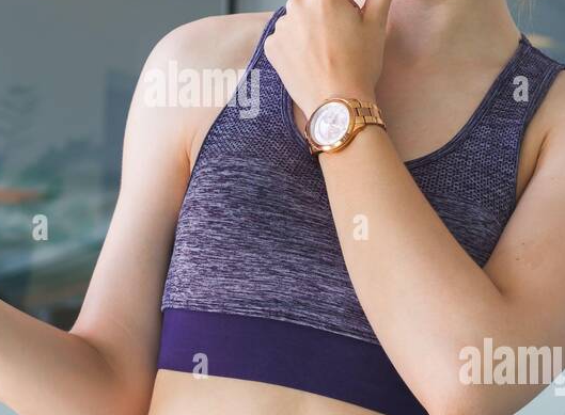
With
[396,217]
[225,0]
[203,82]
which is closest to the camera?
[396,217]

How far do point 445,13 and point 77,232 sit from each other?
251 centimetres

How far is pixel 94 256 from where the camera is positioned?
3.48 metres

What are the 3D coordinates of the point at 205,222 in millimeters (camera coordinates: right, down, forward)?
(-65, 12, 1009)

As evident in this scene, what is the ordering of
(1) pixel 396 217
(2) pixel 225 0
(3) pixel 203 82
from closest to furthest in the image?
1. (1) pixel 396 217
2. (3) pixel 203 82
3. (2) pixel 225 0

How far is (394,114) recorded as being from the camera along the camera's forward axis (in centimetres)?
108

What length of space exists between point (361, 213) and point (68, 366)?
11.3 inches

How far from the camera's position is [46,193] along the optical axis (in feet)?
11.5

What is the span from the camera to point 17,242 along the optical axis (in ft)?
11.5

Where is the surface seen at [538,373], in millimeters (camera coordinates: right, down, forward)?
(216, 140, 1042)

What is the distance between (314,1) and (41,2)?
2705mm

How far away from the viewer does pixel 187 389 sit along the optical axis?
101cm

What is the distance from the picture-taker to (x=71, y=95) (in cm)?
355

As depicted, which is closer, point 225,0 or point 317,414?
point 317,414

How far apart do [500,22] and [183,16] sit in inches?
101

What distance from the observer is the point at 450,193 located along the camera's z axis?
1.04 m

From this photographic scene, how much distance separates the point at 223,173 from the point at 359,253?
158mm

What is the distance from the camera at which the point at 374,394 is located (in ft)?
3.25

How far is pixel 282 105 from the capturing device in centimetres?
104

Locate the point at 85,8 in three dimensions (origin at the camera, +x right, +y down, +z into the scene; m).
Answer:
(-0.60, -0.61, 3.59)

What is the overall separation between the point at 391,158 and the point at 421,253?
81 millimetres

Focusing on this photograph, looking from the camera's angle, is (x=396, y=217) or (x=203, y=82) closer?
(x=396, y=217)
